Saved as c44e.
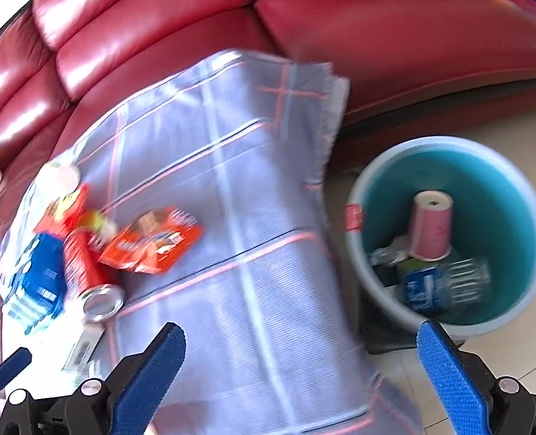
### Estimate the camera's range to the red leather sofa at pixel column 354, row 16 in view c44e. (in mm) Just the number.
517

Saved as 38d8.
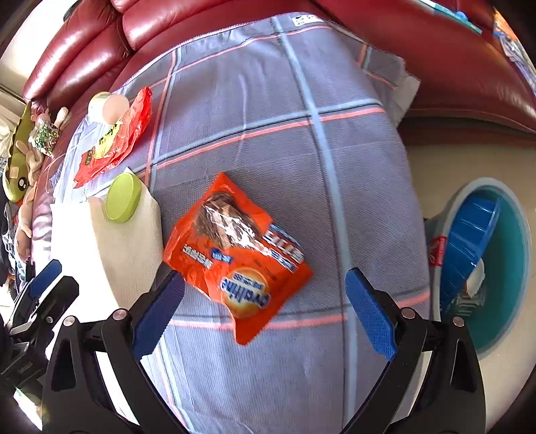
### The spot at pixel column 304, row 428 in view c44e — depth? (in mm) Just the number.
184

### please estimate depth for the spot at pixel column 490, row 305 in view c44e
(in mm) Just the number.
272

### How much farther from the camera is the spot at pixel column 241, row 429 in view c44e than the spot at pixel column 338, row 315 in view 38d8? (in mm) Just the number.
77

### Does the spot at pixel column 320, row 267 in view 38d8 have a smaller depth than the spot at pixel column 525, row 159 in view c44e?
yes

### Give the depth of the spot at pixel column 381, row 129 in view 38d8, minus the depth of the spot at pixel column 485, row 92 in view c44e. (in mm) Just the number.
-373

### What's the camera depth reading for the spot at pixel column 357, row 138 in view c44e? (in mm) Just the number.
598

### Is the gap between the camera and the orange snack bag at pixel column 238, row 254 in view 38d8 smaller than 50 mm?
no

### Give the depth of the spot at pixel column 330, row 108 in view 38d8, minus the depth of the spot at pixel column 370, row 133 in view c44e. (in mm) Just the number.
-440

